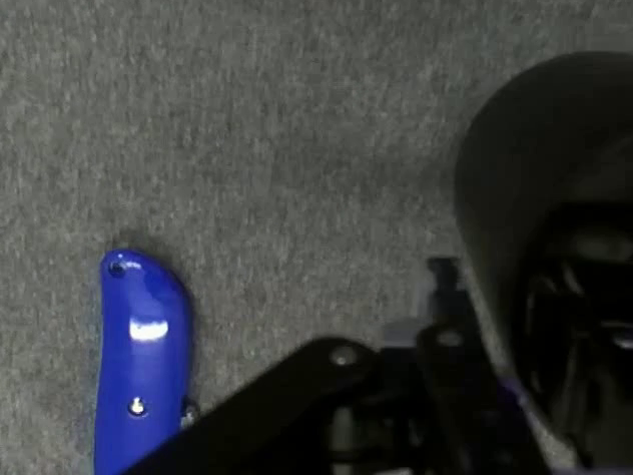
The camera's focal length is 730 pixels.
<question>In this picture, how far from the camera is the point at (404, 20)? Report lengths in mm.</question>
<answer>About 229 millimeters from the camera.</answer>
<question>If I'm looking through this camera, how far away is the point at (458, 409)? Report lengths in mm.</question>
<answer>I'd say 99 millimeters.</answer>
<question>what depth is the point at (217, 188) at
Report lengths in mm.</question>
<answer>Its depth is about 254 millimeters.</answer>
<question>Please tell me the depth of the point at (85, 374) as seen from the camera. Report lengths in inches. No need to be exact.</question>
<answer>I'd say 11 inches.</answer>
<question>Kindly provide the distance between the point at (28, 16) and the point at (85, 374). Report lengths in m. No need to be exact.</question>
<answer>Roughly 0.13 meters in a straight line.</answer>
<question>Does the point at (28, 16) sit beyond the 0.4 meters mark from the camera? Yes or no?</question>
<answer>No.</answer>
